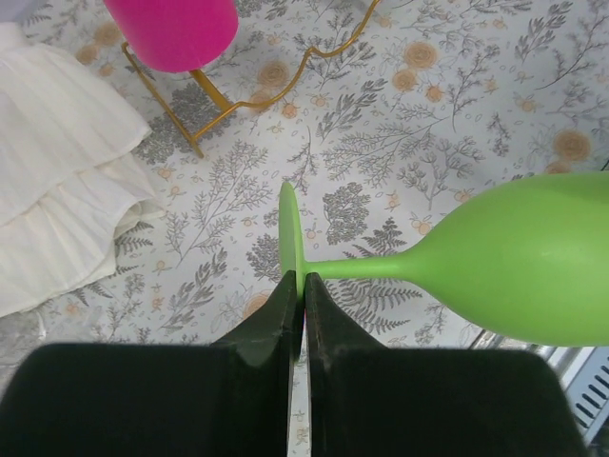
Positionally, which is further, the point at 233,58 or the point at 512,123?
the point at 233,58

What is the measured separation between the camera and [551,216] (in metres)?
0.138

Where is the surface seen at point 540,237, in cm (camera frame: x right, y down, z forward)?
(8.7, 0.2, 13.6)

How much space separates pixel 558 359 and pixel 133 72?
1.927ft

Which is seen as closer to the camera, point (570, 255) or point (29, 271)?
point (570, 255)

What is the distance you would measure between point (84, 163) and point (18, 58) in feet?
0.493

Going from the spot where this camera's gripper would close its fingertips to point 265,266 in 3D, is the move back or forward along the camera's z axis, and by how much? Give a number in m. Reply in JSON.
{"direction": "forward", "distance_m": 0.252}

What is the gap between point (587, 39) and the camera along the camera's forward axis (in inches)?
17.40

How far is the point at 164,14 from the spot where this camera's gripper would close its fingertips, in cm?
18.7

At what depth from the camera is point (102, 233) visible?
0.372m

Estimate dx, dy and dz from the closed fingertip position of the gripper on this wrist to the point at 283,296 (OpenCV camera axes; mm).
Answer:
(-3, 1, -36)

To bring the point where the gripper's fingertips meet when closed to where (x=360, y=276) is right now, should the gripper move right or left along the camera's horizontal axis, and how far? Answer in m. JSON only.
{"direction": "right", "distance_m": 0.026}

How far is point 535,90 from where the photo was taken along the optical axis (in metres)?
0.431

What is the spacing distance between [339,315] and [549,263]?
0.293ft

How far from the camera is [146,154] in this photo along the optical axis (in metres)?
0.444

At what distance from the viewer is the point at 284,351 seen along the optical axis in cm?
7.7

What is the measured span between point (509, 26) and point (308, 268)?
18.78 inches

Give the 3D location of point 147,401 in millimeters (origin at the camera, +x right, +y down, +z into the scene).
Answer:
(-13, 14, 31)

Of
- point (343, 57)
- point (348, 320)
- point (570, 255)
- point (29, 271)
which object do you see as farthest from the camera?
point (343, 57)

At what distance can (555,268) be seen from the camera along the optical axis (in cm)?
13.4

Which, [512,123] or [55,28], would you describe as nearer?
[512,123]

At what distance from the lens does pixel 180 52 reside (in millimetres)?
245

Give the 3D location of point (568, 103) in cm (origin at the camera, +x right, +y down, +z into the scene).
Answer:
(30.4, -15.1, 42.4)

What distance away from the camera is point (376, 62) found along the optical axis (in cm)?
45.3

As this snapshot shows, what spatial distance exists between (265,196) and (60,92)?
0.873 feet

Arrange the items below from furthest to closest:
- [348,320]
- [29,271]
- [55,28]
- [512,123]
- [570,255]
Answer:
[55,28]
[512,123]
[29,271]
[570,255]
[348,320]

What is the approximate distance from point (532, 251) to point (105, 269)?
40.0 cm
